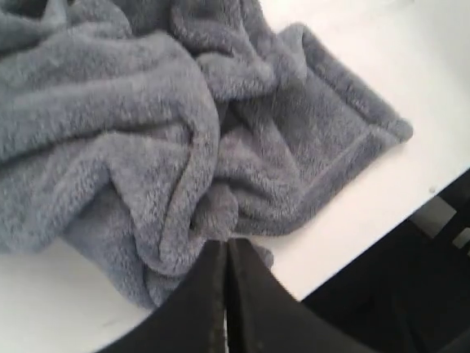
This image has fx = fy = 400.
[INFO] tool-frame planar gripper move to the towel at <152, 139>: left: 39 mm, up: 17 mm
[INFO] forward reach from the fingertips to the towel at <152, 139>: 104 mm
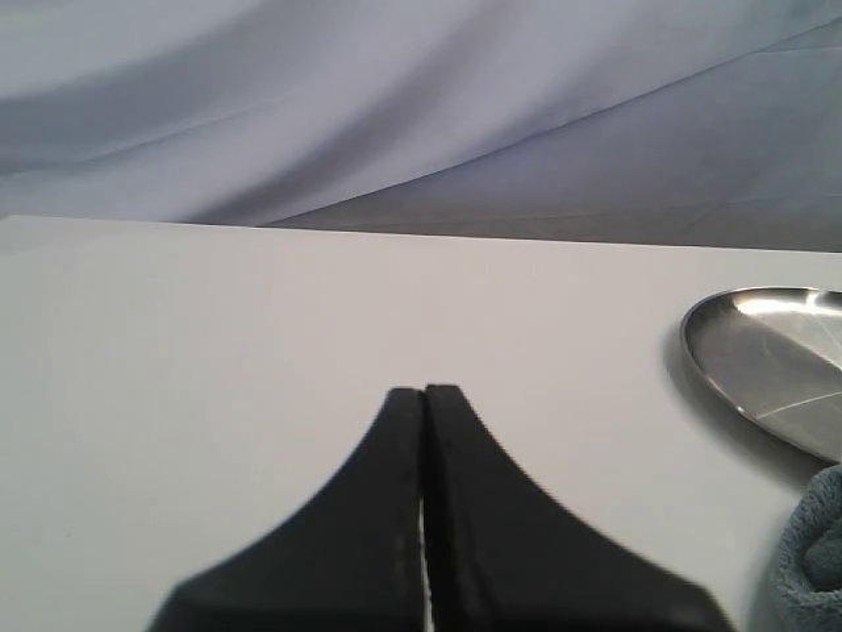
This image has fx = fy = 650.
[INFO] forward reach from the fingertips to the plate at <771, 362>: 329 mm
